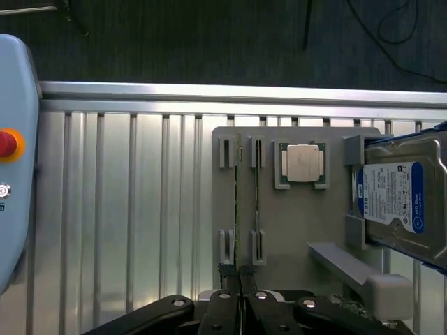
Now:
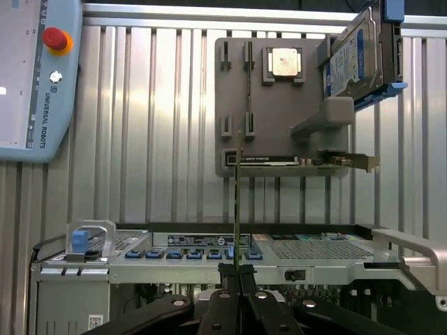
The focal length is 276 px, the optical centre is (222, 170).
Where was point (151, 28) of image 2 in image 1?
[130, 113]
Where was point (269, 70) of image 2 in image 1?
[283, 174]
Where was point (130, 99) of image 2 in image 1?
[103, 207]
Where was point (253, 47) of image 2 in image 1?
[262, 147]
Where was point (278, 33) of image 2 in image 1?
[293, 117]
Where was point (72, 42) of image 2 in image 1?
[25, 142]
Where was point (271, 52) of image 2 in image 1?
[285, 150]
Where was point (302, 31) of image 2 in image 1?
[325, 115]
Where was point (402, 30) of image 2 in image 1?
out of view
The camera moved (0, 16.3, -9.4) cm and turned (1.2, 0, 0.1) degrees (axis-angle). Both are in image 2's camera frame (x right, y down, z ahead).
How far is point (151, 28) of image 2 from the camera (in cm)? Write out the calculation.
In image 1: (130, 113)
Lens distortion: small
With the camera's turn undone = (130, 113) rotated by (-1.2, 0, -0.1) degrees = (130, 119)
Parallax in y = 119 - 28 = 91 px
Pixels from centre = 119 - 170 = -51 px
Depth = (focal length * move down - pixels from centre * move ahead) / parallax = (276 * 16.3 - (-51) * (-9.4)) / 91 = (4498.8 - 479.4) / 91 = 4019.4 / 91 = 44.2 cm
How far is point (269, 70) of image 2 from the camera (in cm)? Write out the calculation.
In image 1: (283, 174)
Lens distortion: small
With the camera's turn undone = (283, 174) rotated by (-1.2, 0, -0.1) degrees = (283, 180)
Parallax in y = 180 - 70 = 110 px
Pixels from centre = 180 - 170 = 10 px
Depth = (focal length * move down - pixels from centre * move ahead) / parallax = (276 * 16.3 - 10 * (-9.4)) / 110 = (4498.8 - (-94)) / 110 = 4592.8 / 110 = 41.8 cm
